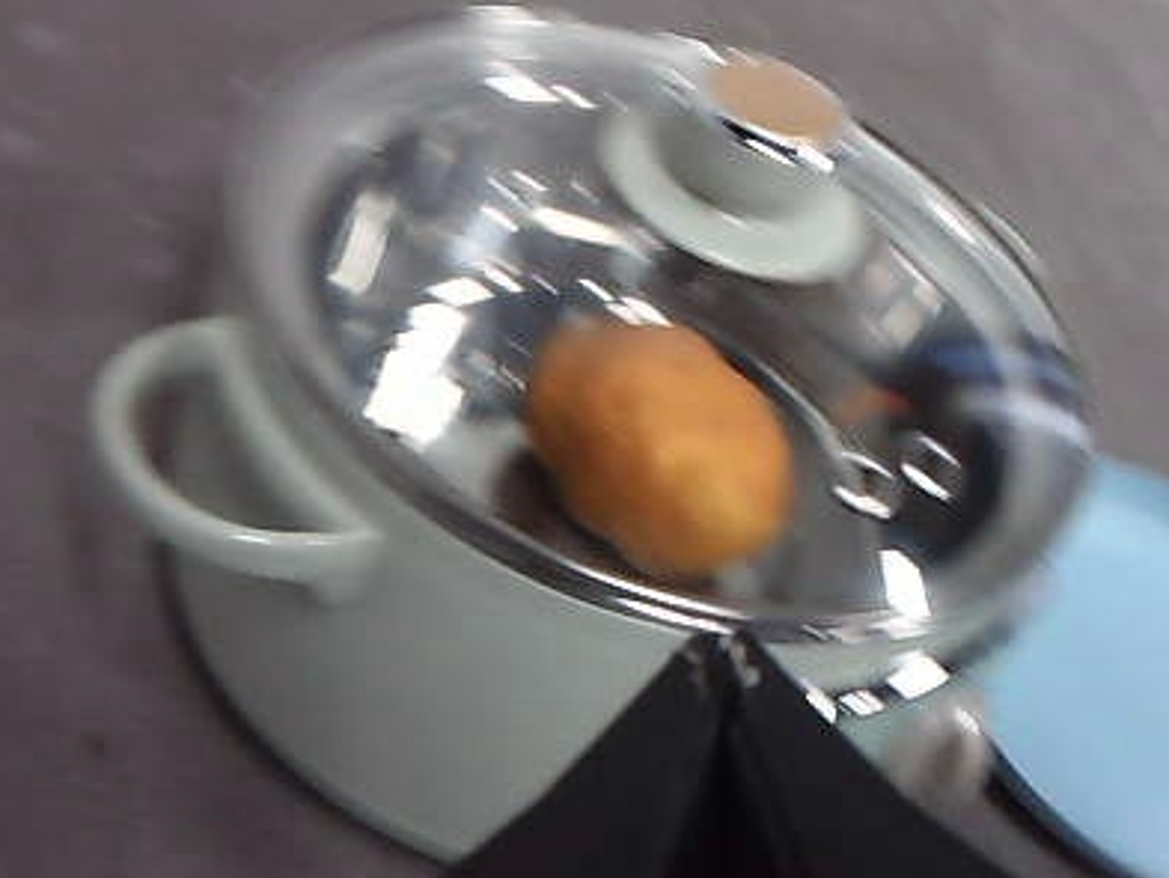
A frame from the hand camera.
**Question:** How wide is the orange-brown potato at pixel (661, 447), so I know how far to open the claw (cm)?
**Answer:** Roughly 6.2 centimeters.

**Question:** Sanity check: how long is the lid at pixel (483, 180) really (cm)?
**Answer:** Roughly 23.6 centimeters.

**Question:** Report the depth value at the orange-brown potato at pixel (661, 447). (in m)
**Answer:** Roughly 0.362 meters.

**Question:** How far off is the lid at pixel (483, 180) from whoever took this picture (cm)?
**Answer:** Roughly 41.3 centimeters.

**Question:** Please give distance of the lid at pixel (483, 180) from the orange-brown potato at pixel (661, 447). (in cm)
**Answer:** Roughly 11.1 centimeters.

